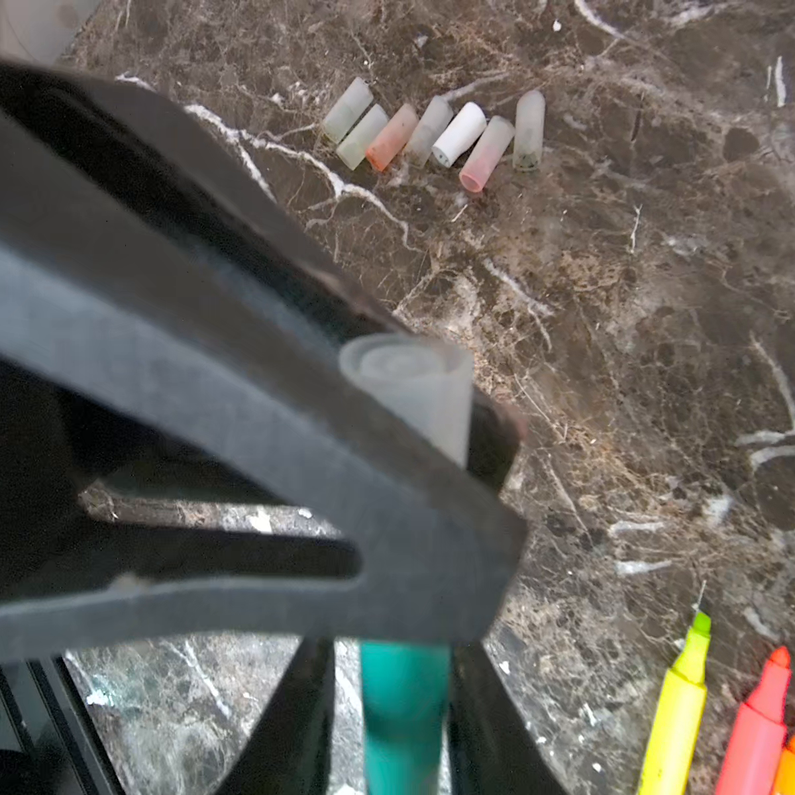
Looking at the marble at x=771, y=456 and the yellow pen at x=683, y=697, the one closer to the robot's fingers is the yellow pen.
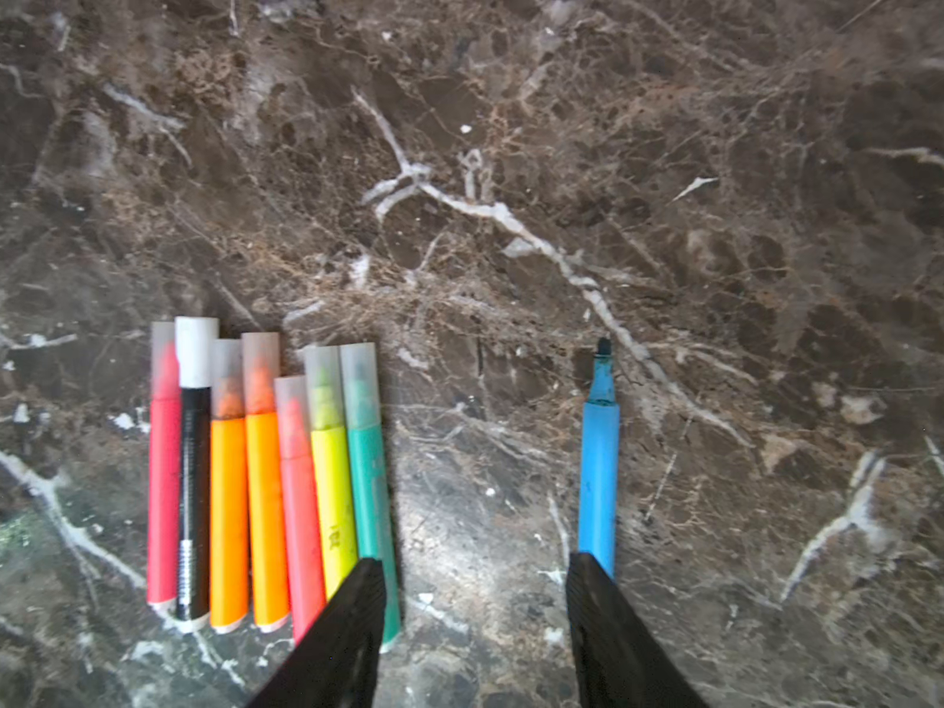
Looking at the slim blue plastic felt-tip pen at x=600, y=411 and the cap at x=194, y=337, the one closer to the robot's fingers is the slim blue plastic felt-tip pen.
